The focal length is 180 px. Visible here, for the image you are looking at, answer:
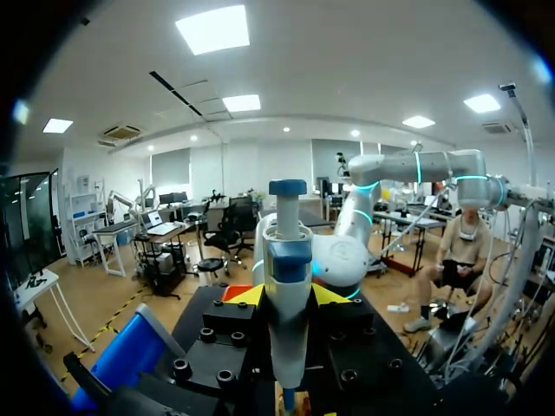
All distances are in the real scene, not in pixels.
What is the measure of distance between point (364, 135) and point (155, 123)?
513.4cm

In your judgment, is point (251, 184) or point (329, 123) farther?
point (251, 184)

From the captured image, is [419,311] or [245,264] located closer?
[419,311]

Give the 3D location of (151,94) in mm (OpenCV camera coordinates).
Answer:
(-1868, -1698, 1580)

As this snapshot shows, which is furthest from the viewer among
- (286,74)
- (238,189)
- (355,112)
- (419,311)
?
(238,189)

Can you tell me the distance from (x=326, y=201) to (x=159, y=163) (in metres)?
5.38

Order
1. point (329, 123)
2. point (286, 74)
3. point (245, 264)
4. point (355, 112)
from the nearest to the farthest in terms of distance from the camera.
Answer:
point (286, 74)
point (245, 264)
point (355, 112)
point (329, 123)

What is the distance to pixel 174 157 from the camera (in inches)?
188.00

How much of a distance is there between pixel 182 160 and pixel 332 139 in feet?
15.31

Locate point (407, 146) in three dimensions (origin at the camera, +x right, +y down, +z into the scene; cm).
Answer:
(408.5, -240.7, 494.6)

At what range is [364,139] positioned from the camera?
15.896ft

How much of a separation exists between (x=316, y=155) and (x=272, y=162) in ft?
4.29

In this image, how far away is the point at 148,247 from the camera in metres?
2.30

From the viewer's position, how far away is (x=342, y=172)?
2.32 metres

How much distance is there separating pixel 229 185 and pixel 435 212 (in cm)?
499.6

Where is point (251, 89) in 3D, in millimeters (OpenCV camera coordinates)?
(-513, -1878, 2213)

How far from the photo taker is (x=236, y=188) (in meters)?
5.07

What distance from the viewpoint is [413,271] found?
1926 mm

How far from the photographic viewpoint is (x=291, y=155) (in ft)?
16.91

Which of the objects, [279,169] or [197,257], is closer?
[197,257]

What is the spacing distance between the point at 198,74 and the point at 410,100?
10.412 feet

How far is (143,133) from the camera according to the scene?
2.92m

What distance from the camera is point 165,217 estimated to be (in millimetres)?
4583
